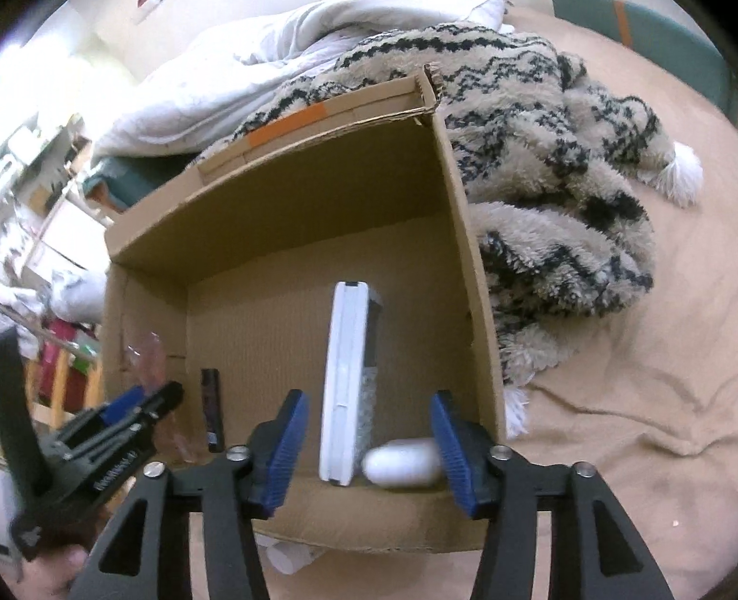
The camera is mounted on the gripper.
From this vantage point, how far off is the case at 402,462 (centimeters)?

about 14.0 centimeters

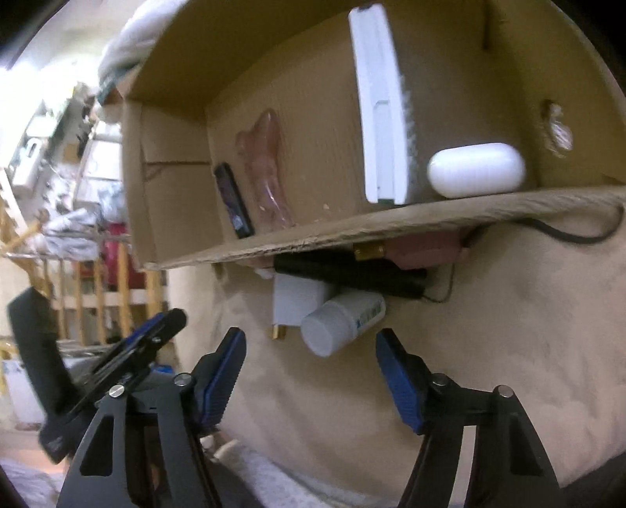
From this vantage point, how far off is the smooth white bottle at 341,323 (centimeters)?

about 12.0 centimeters

